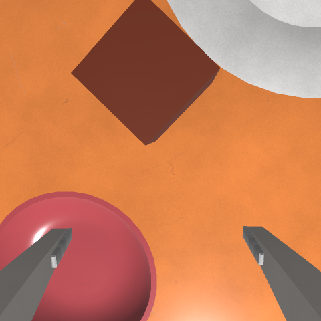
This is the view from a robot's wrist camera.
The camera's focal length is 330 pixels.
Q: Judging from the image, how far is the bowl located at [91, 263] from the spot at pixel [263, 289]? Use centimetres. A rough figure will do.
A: I'd say 10 centimetres.
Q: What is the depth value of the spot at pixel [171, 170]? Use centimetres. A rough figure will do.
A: 19 centimetres from the camera.
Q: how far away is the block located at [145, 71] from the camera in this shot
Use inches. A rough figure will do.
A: It's roughly 6 inches from the lens.
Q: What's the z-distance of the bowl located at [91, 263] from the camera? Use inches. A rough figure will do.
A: It's about 8 inches away.
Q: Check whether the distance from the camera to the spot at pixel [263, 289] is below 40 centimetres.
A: yep
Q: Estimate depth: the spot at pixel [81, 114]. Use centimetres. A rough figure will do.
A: Its depth is about 19 centimetres.
